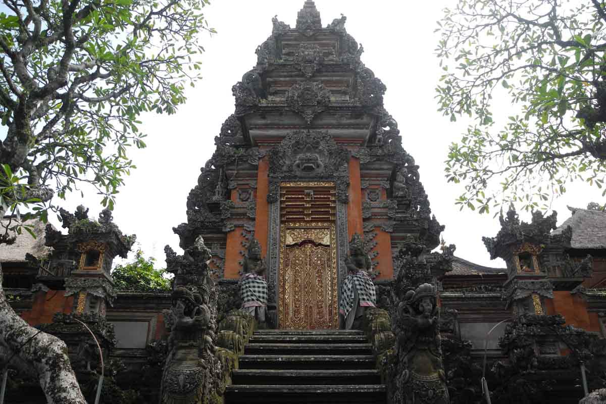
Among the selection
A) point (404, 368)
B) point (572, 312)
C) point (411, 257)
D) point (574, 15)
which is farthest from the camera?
point (572, 312)

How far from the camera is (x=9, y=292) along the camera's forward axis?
35.4 ft

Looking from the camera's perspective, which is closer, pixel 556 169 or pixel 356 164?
pixel 556 169

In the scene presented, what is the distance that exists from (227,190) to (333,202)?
2.87m

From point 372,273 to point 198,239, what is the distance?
4176 mm

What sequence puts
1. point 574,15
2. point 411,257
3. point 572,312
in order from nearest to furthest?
point 411,257
point 574,15
point 572,312

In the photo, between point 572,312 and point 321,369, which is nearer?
point 321,369

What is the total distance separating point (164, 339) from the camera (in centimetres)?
973

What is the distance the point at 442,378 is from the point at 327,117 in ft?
30.4

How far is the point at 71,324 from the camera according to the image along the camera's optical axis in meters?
8.89

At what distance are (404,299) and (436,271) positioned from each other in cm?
538

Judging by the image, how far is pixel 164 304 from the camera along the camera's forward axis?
33.9 ft

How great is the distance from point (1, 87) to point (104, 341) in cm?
426

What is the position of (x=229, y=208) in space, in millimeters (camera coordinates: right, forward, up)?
(-1773, 12797, -163)

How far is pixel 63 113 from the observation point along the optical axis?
8.45m

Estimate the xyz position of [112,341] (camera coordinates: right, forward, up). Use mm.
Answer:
(-3154, 8836, -2310)

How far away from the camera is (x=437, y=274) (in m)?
11.4

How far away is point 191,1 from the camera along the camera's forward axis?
10.4 metres

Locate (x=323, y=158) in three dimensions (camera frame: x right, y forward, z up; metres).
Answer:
(0.51, 13.45, 1.09)

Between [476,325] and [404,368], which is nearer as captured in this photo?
[404,368]

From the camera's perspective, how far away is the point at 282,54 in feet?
59.7

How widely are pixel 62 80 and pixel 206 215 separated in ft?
18.4

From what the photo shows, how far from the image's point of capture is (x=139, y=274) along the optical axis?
20344mm
